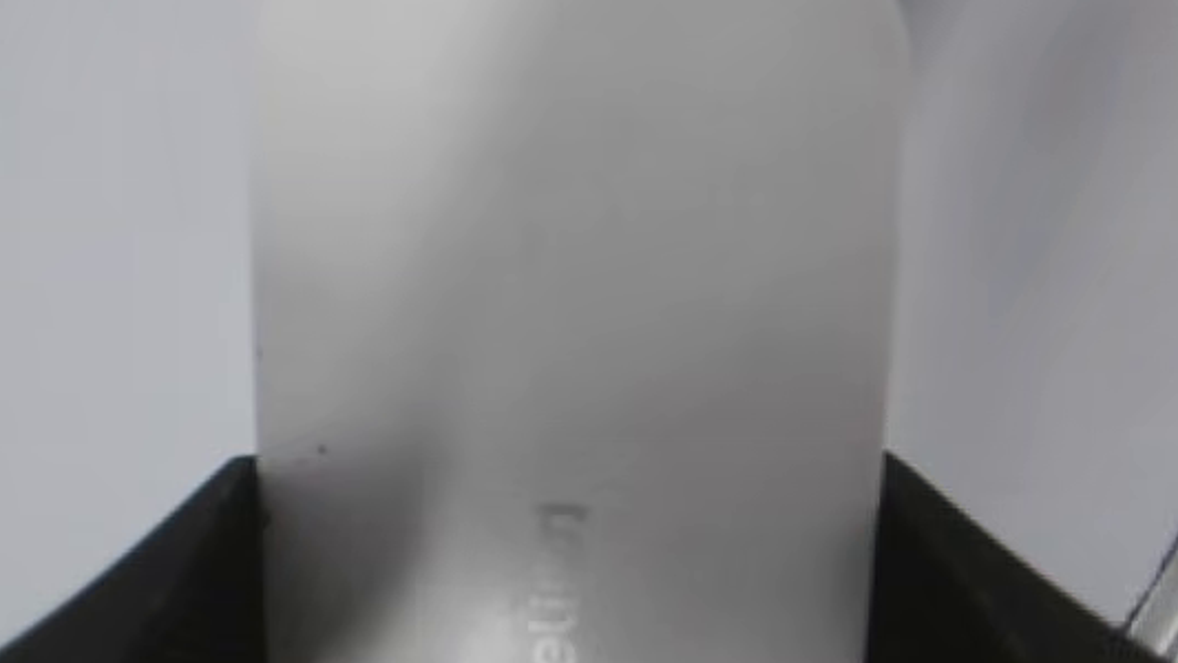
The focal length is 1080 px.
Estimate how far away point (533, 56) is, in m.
0.102
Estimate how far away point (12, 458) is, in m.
0.240
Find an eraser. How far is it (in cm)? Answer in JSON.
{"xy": [573, 361], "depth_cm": 10.6}
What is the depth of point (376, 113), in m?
0.104
